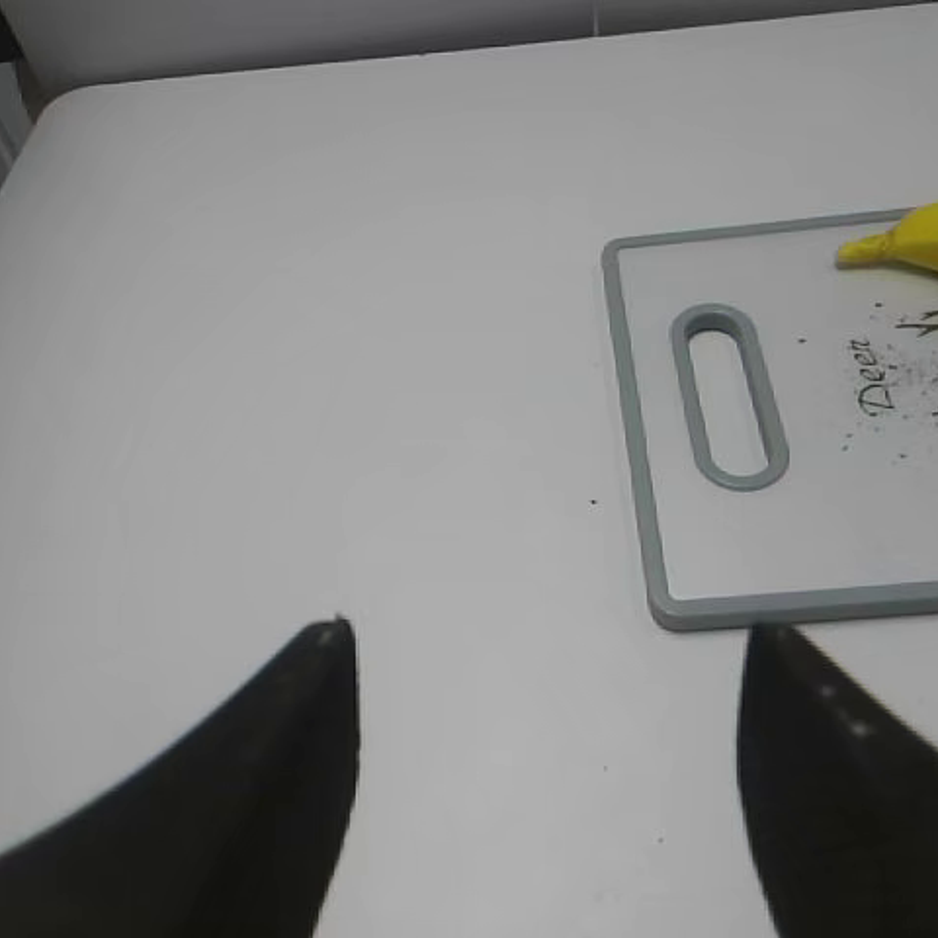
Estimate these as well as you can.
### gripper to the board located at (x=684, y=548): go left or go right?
The board located at (x=684, y=548)? right.

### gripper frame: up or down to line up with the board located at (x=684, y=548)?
Go down.

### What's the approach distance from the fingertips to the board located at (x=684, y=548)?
Close to 10 in.

